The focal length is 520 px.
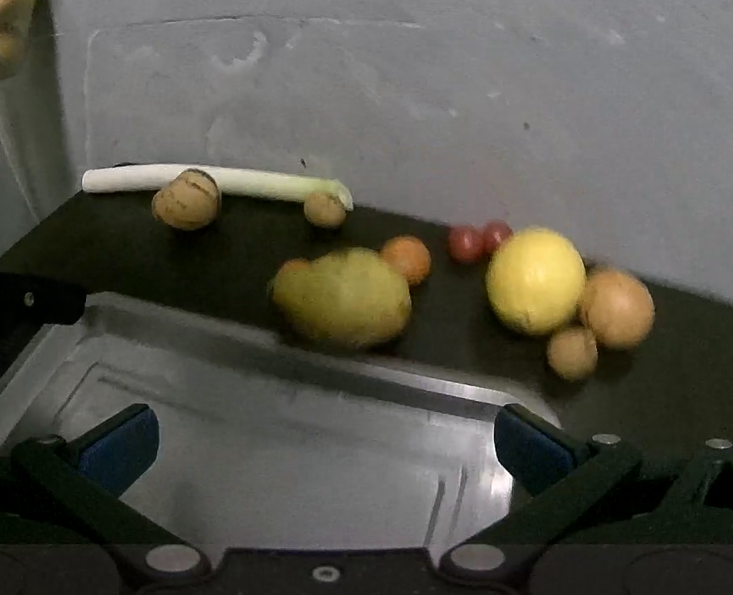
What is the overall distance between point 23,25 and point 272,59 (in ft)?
0.792

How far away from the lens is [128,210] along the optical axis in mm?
403

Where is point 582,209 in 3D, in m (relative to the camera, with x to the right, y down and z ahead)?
(0.132, -0.053, 0.295)

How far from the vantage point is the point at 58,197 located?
510 millimetres

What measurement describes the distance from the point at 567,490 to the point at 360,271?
0.192 meters

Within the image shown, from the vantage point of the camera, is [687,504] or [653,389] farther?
[653,389]

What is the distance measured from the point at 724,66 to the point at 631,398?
18.8 cm

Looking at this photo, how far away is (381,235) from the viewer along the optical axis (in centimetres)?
35.6

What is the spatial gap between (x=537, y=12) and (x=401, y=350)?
0.660 ft

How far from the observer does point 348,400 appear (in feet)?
0.869

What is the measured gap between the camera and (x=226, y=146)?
37.5 centimetres

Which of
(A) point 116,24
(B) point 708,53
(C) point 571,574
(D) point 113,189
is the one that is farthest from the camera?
(D) point 113,189

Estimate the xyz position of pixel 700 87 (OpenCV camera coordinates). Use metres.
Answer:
(0.181, -0.110, 0.220)

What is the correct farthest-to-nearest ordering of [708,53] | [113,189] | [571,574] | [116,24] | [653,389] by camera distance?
[113,189] → [116,24] → [653,389] → [708,53] → [571,574]

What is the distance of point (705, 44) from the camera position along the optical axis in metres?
0.205

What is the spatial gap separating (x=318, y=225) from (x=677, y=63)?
0.252m

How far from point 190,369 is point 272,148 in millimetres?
170

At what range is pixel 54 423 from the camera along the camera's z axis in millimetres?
260

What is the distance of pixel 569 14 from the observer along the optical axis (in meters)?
0.230

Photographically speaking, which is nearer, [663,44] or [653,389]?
[663,44]

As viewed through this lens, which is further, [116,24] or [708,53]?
[116,24]

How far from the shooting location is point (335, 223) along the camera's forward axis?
35.3 cm

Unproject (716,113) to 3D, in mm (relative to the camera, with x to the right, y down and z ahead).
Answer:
(193, -98, 224)
